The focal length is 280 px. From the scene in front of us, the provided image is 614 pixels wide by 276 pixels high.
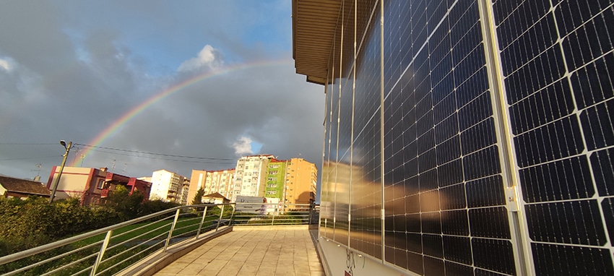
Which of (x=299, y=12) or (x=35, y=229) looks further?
(x=35, y=229)

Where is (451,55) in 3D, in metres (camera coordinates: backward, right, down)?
(-2.44, 1.24, -0.70)

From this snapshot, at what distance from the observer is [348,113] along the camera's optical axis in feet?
25.2

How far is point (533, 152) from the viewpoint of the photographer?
1.46 meters

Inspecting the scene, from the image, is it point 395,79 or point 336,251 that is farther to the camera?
point 336,251

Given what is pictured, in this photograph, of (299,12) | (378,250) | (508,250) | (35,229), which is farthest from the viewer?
(35,229)

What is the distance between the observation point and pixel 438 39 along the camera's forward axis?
2.74m

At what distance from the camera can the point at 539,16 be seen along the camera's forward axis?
154cm

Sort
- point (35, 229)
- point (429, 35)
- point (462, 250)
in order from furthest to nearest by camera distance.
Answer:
point (35, 229) → point (429, 35) → point (462, 250)

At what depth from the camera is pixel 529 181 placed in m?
1.46

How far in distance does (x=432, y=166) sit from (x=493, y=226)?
0.89m

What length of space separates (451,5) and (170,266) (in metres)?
7.30

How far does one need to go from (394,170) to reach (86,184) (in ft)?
276

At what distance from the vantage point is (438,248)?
2.27m

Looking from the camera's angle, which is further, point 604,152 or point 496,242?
point 496,242

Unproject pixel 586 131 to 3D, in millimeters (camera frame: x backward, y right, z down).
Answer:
(-1184, 1164, -29)

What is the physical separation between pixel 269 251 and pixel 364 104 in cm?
609

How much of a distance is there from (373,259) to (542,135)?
115 inches

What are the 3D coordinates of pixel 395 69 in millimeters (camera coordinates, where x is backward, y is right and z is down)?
(-3807, 1186, -915)

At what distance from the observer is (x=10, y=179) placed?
55469 mm

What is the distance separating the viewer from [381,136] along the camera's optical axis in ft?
13.7

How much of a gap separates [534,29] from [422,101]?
4.31 feet

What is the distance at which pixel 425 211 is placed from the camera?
256 centimetres
